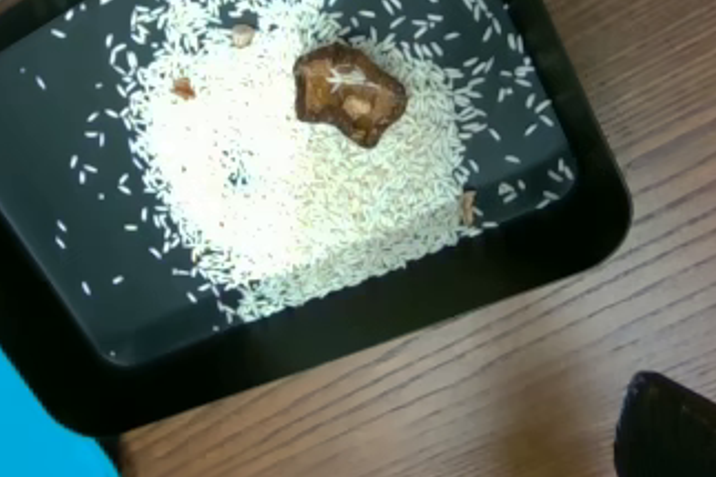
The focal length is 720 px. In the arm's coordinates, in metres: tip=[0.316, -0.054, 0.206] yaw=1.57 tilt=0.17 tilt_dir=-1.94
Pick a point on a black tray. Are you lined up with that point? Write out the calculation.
Black tray: pixel (107, 391)
Where the gripper would land: (356, 56)
Offset right in the picture ≈ -0.117 m
Offset up in the picture ≈ -0.177 m
Picture right, in the arm's axes = (cos(yaw), sin(yaw)) = (cos(1.57), sin(1.57)) = (0.001, 1.000)
Picture up, in the arm's axes = (-sin(yaw), cos(yaw)) = (-1.000, 0.001)
Move = offset right * picture right + offset up * picture up = -0.117 * (0.001, 1.000) + (-0.177) * (-1.000, 0.001) = (0.177, -0.117) m
Target = tip + move = (0.316, -0.054) + (0.177, -0.117) = (0.493, -0.171) m
Distance to move = sqrt(0.177^2 + (-0.117)^2) = 0.212 m
Lined up (within 0.02 m)? 0.212 >= 0.02, so no
